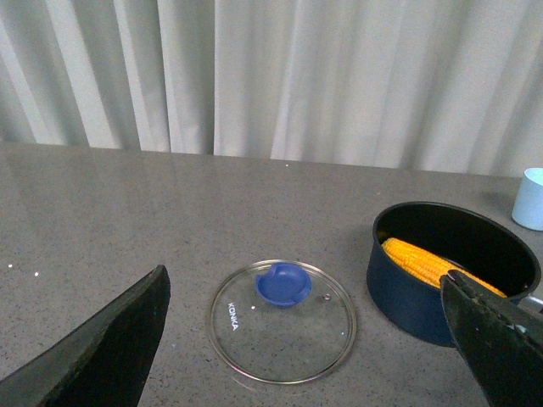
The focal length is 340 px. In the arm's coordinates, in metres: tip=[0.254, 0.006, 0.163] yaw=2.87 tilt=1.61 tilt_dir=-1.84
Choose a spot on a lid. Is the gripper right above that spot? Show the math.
Lid: at (282, 318)
Spot straight below the gripper: below the picture
Gap right in the picture ≈ 0.011 m
Gap up in the picture ≈ 0.202 m
Picture right, in the arm's axes = (cos(yaw), sin(yaw)) = (cos(2.87), sin(2.87)) = (-0.963, 0.268)
Picture up, in the arm's axes = (-sin(yaw), cos(yaw)) = (-0.268, -0.963)
Move = gap right × picture right + gap up × picture up = 0.011 × (-0.963, 0.268) + 0.202 × (-0.268, -0.963) = (-0.065, -0.192) m
Target = tip + move = (0.254, 0.006) + (-0.065, -0.192) = (0.189, -0.186) m
Length of the move = √((-0.065)² + (-0.192)²) = 0.203 m
Lined up (within 0.02 m)? 0.203 ≥ 0.02, so no
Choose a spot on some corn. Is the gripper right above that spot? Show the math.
Corn: at (422, 264)
Spot straight below the gripper: below the picture
Gap right in the picture ≈ 0.166 m
Gap up in the picture ≈ 0.224 m
Picture right, in the arm's axes = (cos(yaw), sin(yaw)) = (cos(2.87), sin(2.87)) = (-0.963, 0.268)
Picture up, in the arm's axes = (-sin(yaw), cos(yaw)) = (-0.268, -0.963)
Move = gap right × picture right + gap up × picture up = 0.166 × (-0.963, 0.268) + 0.224 × (-0.268, -0.963) = (-0.220, -0.171) m
Target = tip + move = (0.254, 0.006) + (-0.220, -0.171) = (0.034, -0.165) m
Length of the move = √((-0.220)² + (-0.171)²) = 0.279 m
Lined up (within 0.02 m)? 0.279 ≥ 0.02, so no
